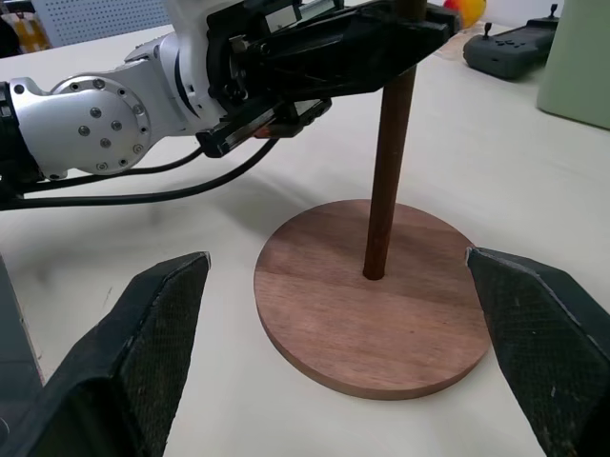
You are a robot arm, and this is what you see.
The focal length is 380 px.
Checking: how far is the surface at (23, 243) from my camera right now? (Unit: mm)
276 mm or so.
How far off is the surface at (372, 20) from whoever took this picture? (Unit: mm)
130 mm.
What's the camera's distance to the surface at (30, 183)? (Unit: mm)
221 mm from the camera.
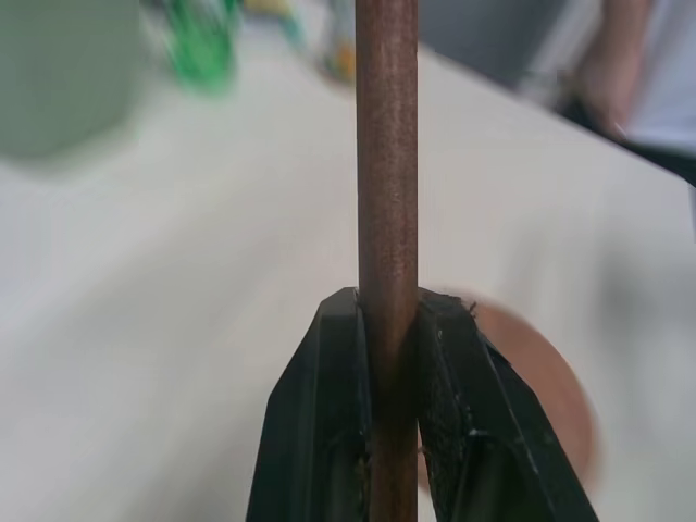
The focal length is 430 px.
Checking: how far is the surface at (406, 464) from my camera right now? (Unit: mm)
84 mm or so.
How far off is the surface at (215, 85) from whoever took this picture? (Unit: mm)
393 mm.
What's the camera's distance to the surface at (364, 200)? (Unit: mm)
85 mm from the camera.
